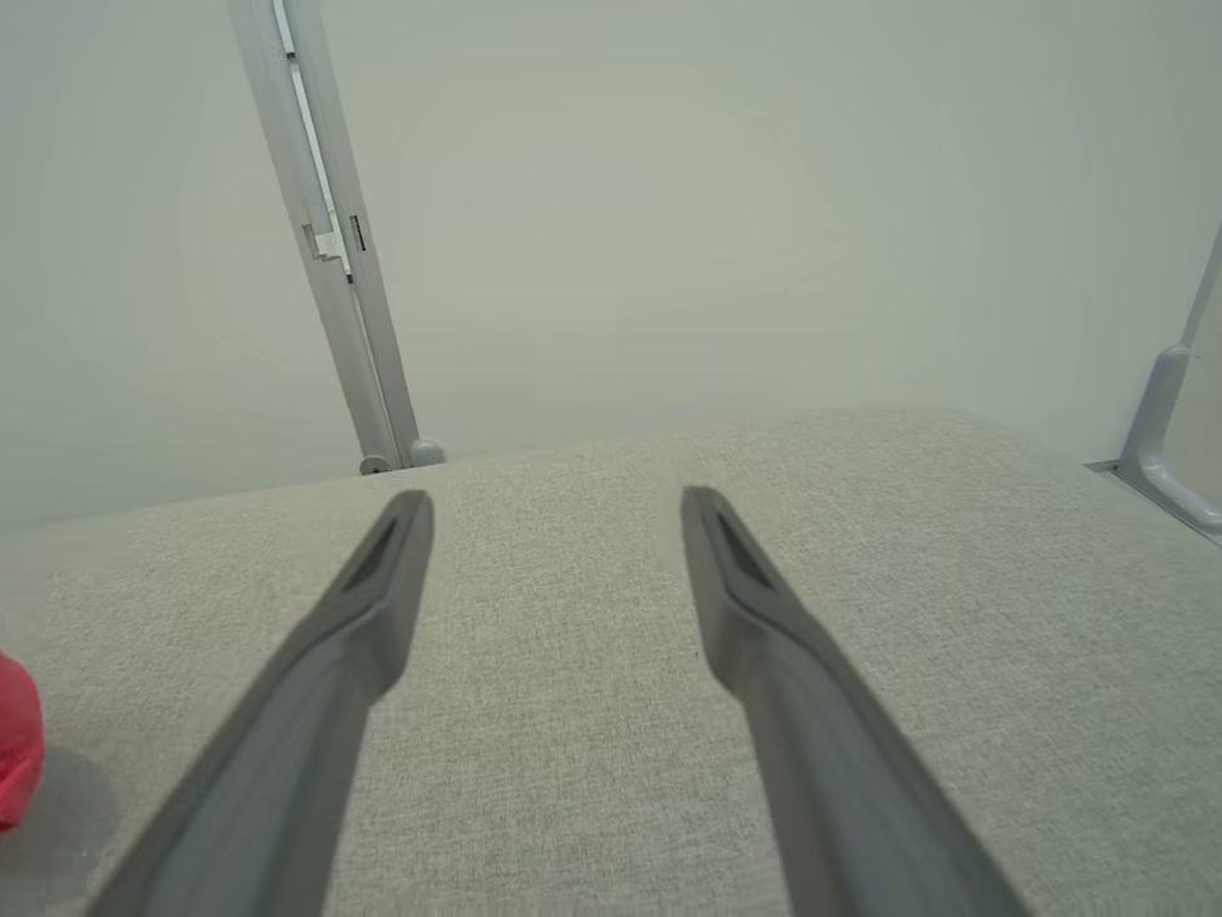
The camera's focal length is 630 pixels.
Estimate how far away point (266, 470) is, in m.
0.74
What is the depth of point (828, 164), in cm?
62.7
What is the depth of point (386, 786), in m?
0.22
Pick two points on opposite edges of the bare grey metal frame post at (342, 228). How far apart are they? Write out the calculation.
Real span ≈ 7.7 cm
Edge pixels: (296, 242), (371, 221)
Span in the image = √((371 - 296)² + (242 - 221)²) = 78 px
